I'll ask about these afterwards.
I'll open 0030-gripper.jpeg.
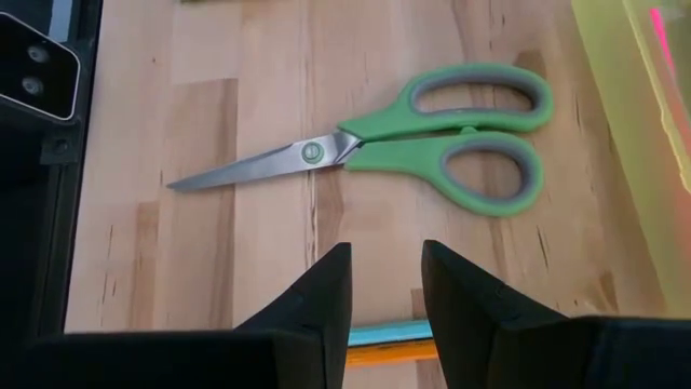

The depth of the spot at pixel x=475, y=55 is 18.1 centimetres.
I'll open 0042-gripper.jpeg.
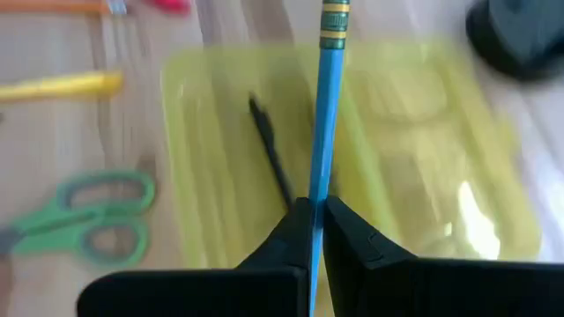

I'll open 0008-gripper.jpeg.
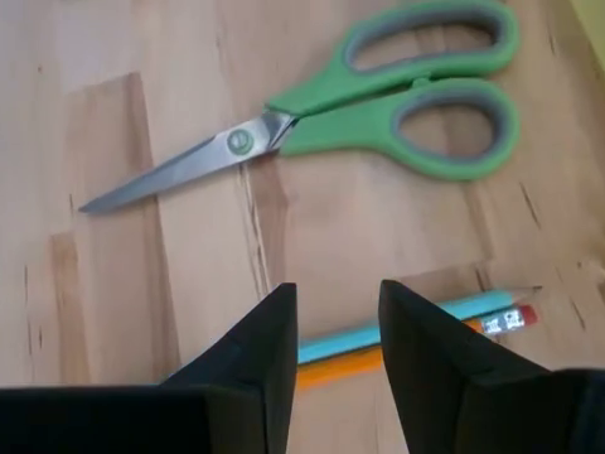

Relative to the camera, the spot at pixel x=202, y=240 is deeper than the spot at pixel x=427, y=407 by 10.3 centimetres.
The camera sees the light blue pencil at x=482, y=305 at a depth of 14.8 centimetres.
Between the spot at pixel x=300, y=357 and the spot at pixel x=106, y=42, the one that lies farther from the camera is the spot at pixel x=106, y=42.
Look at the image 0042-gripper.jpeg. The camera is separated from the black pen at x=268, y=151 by 24.7 centimetres.
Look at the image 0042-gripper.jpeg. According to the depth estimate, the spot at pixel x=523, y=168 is 27.3 centimetres from the camera.
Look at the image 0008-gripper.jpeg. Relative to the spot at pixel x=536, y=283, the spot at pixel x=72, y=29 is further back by 5.4 centimetres.
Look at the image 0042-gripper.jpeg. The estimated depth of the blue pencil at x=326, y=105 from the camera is 8.6 centimetres.
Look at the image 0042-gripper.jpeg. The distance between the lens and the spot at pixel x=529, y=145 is 28.1 centimetres.
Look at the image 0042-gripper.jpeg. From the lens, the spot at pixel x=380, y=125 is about 26.8 centimetres away.
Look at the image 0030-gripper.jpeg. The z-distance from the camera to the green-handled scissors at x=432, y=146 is 16.7 centimetres.
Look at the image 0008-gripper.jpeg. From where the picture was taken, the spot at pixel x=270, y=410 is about 6.4 centimetres away.
